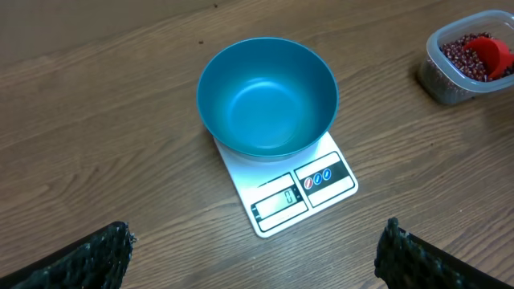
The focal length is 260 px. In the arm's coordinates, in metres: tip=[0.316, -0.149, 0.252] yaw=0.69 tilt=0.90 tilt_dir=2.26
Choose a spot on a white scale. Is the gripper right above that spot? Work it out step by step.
White scale: pixel (287, 188)
Where the gripper would land: (254, 259)
Offset right in the image ≈ 0.043 m
Offset up in the image ≈ 0.087 m
Image right, in the arm's axes = (cos(yaw), sin(yaw)) = (cos(0.69), sin(0.69)) = (0.771, 0.637)
Image up, in the arm's axes = (-sin(yaw), cos(yaw)) = (-0.637, 0.771)
Move = offset right × image right + offset up × image up = 0.043 × (0.771, 0.637) + 0.087 × (-0.637, 0.771) = (-0.022, 0.094) m
Target = tip + move = (0.316, -0.149) + (-0.022, 0.094) = (0.294, -0.055) m
Distance to move = √((-0.022)² + 0.094²) = 0.097 m
Lined up (within 0.02 m)? 0.097 ≥ 0.02, so no
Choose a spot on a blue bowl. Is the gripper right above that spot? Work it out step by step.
Blue bowl: pixel (268, 92)
Where the gripper would land: (254, 259)
Offset right in the image ≈ 0.017 m
Offset up in the image ≈ 0.222 m
Image right, in the arm's axes = (cos(yaw), sin(yaw)) = (cos(0.69), sin(0.69)) = (0.771, 0.637)
Image up, in the arm's axes = (-sin(yaw), cos(yaw)) = (-0.637, 0.771)
Move = offset right × image right + offset up × image up = 0.017 × (0.771, 0.637) + 0.222 × (-0.637, 0.771) = (-0.128, 0.182) m
Target = tip + move = (0.316, -0.149) + (-0.128, 0.182) = (0.188, 0.033) m
Distance to move = √((-0.128)² + 0.182²) = 0.223 m
Lined up (within 0.02 m)? 0.223 ≥ 0.02, so no
